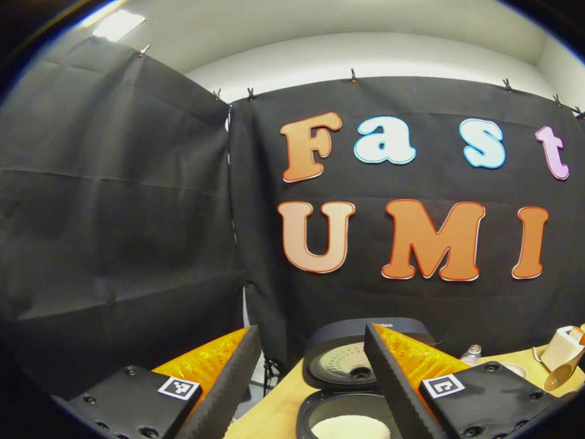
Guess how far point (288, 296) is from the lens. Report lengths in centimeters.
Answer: Measured from the camera, point (288, 296) is 105.2 cm away.
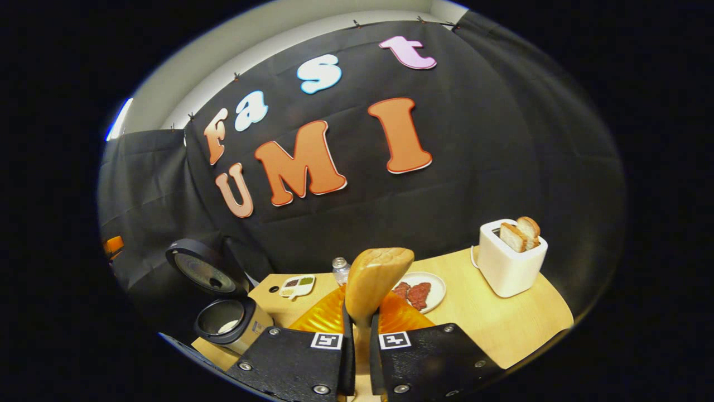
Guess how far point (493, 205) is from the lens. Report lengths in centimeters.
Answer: Measured from the camera, point (493, 205) is 51.8 cm away.
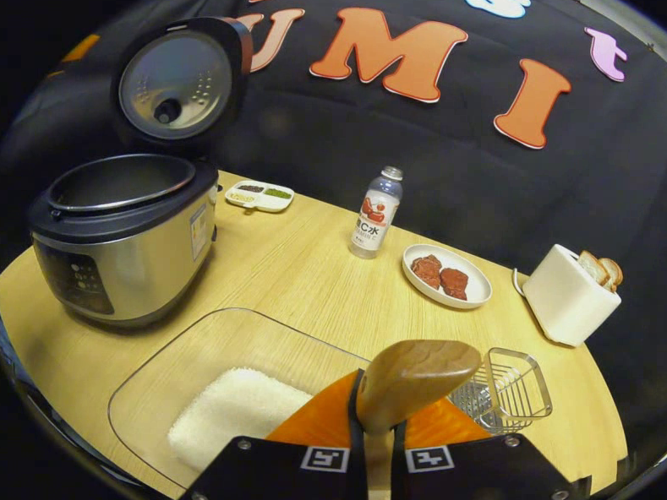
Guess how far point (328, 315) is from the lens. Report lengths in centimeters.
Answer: Measured from the camera, point (328, 315) is 36.9 cm away.
